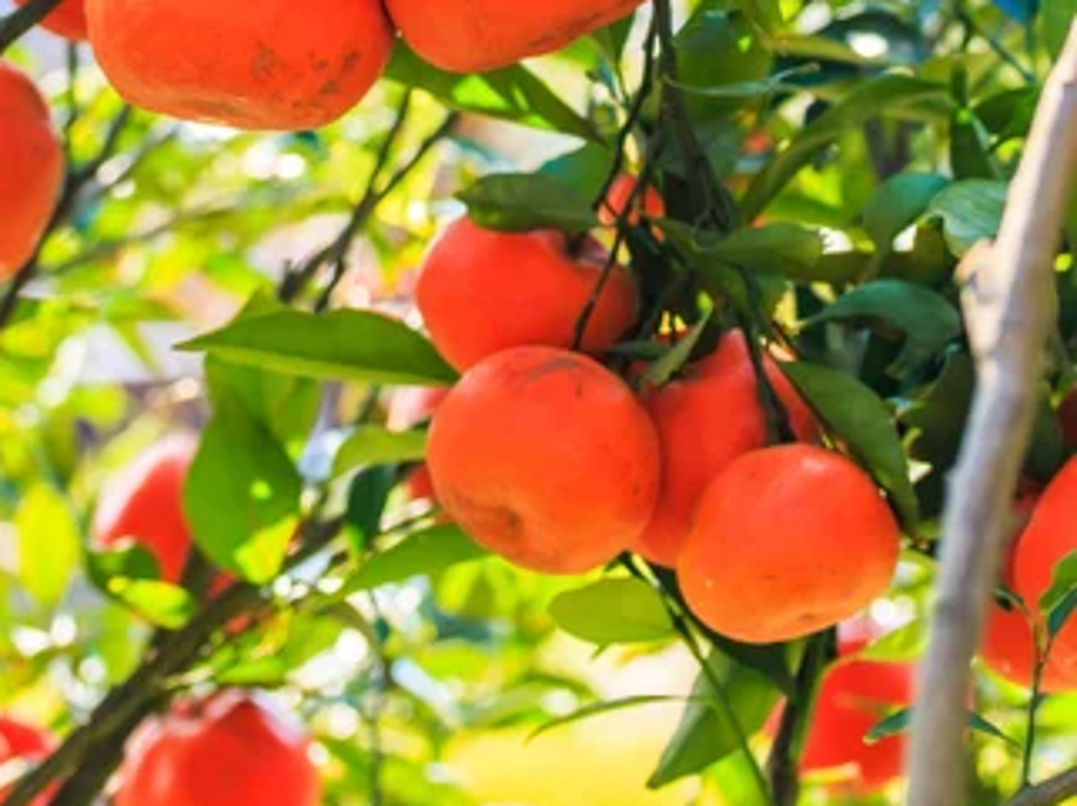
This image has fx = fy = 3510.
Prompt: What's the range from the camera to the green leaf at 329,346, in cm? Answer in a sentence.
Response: I'd say 88.3 centimeters.

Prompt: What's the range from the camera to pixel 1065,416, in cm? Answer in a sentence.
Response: I'd say 84.2 centimeters.

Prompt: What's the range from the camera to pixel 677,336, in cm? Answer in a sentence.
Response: I'd say 86.2 centimeters.

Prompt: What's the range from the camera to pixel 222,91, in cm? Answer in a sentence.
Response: I'd say 75.6 centimeters.

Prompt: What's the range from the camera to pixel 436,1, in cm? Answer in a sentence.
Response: I'd say 75.1 centimeters.

